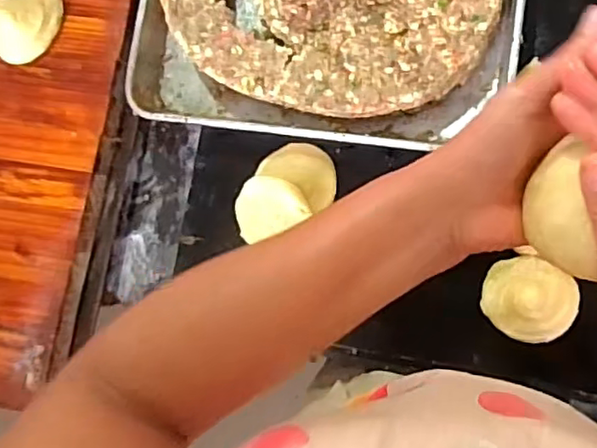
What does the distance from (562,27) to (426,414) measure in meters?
0.461

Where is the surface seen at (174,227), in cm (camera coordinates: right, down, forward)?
(-13.2, 0.0, 72.6)

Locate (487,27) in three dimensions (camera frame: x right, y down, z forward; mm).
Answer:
(181, -189, 553)

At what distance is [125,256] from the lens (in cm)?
74.5

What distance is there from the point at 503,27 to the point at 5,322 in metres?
0.605

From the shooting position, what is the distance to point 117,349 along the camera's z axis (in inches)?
12.70

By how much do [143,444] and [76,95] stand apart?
48.8 cm

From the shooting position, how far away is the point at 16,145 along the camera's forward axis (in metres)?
0.733

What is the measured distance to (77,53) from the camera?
736mm

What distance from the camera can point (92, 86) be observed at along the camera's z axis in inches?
27.75

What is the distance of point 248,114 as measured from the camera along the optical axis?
692 mm

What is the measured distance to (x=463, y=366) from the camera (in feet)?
2.015

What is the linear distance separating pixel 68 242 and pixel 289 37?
12.52 inches

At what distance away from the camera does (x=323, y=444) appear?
0.991 feet

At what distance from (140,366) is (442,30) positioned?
41.4 centimetres

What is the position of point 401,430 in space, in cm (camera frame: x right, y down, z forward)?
(5.2, 9.9, 30.8)

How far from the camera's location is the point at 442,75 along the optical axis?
57.0 cm
